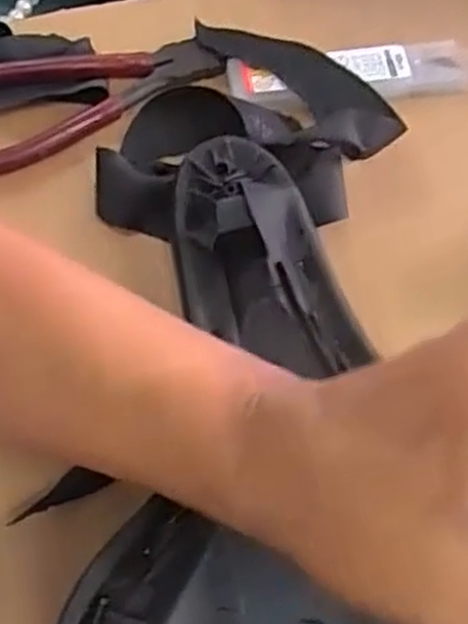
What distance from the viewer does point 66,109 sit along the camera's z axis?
338 mm

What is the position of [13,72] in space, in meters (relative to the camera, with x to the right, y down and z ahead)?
(-0.096, -0.105, 0.334)

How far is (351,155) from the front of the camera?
0.34 meters

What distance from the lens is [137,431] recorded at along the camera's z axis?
8.30 inches

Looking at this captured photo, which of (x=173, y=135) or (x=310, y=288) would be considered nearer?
(x=310, y=288)

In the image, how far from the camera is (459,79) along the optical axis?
36.0cm

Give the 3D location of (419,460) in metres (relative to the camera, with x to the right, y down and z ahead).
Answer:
(0.038, 0.030, 0.166)

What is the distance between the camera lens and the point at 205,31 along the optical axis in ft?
1.16

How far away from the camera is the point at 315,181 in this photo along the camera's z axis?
1.044 ft

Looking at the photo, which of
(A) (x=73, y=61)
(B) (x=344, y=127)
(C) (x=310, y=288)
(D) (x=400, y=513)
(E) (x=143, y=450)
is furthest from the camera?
(A) (x=73, y=61)

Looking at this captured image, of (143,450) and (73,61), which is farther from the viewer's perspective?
(73,61)

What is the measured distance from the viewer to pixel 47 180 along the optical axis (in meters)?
0.33

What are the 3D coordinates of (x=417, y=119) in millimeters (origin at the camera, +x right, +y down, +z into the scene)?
(81, -86, 352)

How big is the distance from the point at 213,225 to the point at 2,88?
127 mm

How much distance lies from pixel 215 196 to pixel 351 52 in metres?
0.12

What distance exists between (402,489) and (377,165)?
20.0 centimetres

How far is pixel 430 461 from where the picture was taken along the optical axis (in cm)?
16.5

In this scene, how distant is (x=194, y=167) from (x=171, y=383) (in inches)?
4.43

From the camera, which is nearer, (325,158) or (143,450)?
(143,450)

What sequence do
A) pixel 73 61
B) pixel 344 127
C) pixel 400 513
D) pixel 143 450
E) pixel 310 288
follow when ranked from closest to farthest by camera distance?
pixel 400 513
pixel 143 450
pixel 310 288
pixel 344 127
pixel 73 61

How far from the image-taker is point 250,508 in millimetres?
196

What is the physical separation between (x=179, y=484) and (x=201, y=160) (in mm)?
134

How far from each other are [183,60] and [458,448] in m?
0.24
